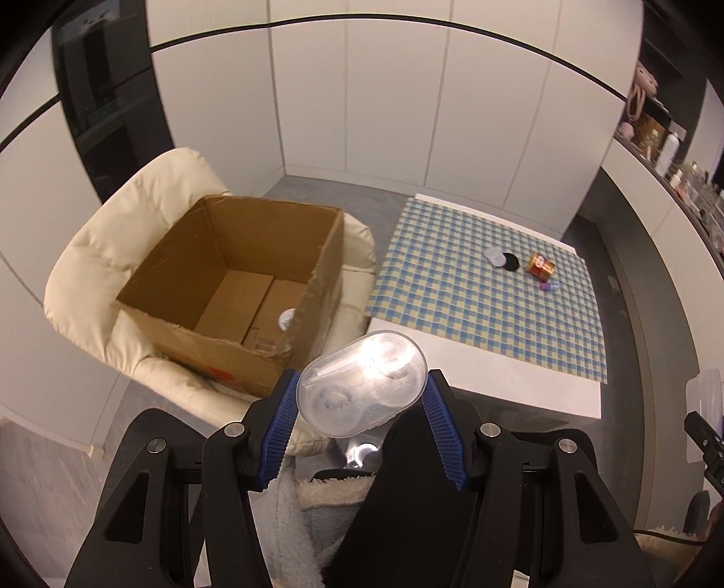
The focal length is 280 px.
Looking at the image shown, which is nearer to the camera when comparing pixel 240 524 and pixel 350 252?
pixel 240 524

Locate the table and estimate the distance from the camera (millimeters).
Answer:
(453, 317), 531 millimeters

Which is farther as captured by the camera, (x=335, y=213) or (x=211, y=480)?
(x=335, y=213)

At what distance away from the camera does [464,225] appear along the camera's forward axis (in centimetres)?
69.5

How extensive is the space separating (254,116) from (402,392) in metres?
1.562

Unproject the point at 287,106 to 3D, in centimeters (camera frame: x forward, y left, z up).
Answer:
(124.5, 41.7, 114.3)

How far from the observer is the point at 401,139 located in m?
1.264

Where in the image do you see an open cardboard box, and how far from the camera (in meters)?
(245,290), 0.593 meters

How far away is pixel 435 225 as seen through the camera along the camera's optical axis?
2.261 ft

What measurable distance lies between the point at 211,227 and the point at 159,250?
152 millimetres

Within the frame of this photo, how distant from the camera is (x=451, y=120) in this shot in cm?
108.8

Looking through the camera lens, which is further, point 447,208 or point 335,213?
point 447,208

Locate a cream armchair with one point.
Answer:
[104,253]

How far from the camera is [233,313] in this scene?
55.8 cm

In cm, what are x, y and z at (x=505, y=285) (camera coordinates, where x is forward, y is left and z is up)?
(58.3, -33.6, 5.0)

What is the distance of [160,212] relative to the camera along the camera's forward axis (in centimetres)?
48.0

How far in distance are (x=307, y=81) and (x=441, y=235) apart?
1.204 meters

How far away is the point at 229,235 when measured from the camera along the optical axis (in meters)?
0.535

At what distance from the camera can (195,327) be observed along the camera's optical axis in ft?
1.753

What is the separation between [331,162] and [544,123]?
1.218 meters

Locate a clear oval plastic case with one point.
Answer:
(362, 382)
